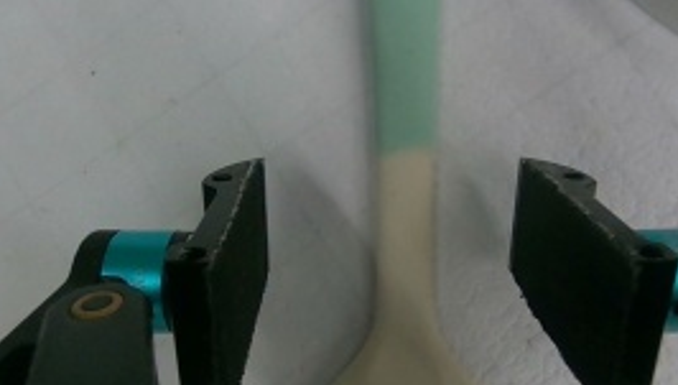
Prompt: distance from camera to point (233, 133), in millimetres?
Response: Looks like 113 mm.

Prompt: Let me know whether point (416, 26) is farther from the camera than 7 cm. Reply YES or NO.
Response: YES

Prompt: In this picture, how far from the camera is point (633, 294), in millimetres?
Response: Estimated at 66 mm.

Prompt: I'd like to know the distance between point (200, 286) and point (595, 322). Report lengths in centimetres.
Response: Around 5.1 cm, point to point.

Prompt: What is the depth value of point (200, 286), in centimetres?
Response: The depth is 6.6 cm.

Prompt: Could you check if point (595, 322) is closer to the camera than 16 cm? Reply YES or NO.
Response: YES

